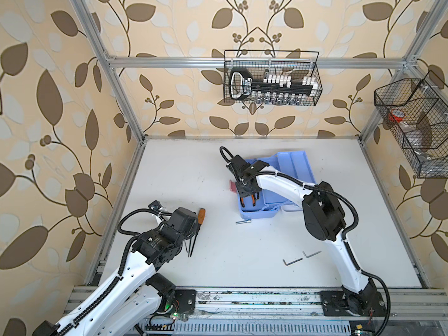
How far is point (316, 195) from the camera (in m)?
0.614
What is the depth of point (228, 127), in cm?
121.9
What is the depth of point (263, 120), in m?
1.184
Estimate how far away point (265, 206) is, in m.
0.884
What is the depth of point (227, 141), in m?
1.217
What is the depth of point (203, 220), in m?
0.940
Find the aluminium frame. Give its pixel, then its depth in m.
(140, 131), 1.230 m
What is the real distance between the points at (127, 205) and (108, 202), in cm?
8.0
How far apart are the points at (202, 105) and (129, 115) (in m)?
0.366
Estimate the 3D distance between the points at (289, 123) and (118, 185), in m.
0.882
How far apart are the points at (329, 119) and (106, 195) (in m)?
1.091
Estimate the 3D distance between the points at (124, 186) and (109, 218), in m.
0.166
